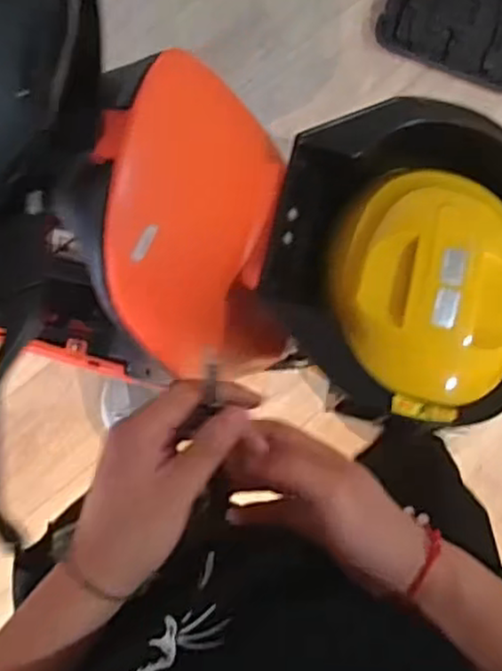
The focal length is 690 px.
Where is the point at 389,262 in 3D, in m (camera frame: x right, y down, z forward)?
(0.124, -0.067, 0.611)

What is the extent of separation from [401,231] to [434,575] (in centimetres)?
31.0

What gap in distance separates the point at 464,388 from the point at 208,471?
0.309 m

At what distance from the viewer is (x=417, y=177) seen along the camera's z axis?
63.6 cm

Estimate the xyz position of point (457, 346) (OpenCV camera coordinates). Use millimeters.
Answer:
(179, 7, 603)

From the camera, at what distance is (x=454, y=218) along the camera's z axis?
61.4 centimetres

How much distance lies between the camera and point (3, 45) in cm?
31.7

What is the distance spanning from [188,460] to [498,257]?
35.7 centimetres

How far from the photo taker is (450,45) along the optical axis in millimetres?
1327

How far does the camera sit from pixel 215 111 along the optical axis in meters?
0.585

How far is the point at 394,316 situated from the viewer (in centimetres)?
60.2

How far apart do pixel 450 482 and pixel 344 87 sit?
2.711 feet

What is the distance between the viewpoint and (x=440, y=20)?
130.9 cm

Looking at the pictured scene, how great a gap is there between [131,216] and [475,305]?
30.4 centimetres

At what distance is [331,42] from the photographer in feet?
4.159

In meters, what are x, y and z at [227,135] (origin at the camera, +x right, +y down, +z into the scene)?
(-0.021, -0.179, 0.599)

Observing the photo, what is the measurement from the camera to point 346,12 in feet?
4.186
